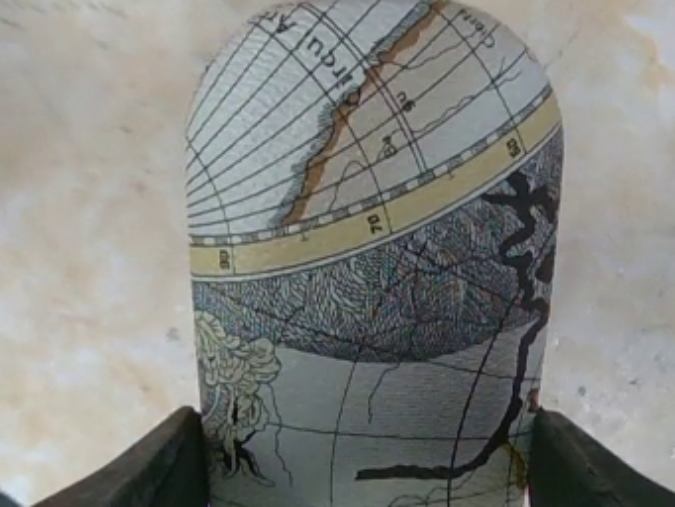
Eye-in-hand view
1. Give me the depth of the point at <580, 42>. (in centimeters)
~24.6 centimeters
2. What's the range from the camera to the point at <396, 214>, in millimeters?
~115 millimeters
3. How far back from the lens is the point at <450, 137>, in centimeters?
~11.4 centimeters
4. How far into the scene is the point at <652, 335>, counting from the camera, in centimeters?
~24.3 centimeters
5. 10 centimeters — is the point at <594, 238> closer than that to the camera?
no
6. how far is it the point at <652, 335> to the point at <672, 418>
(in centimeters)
~2.8 centimeters
